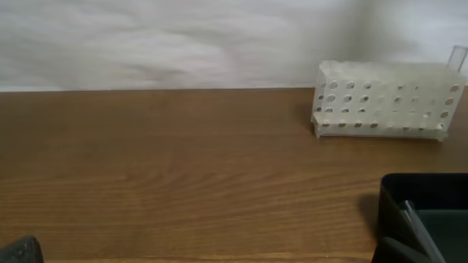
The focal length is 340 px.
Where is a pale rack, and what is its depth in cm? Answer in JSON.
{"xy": [376, 99], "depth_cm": 45.0}
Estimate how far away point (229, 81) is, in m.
0.632
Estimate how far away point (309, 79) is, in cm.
63.0
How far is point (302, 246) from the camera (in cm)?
31.3
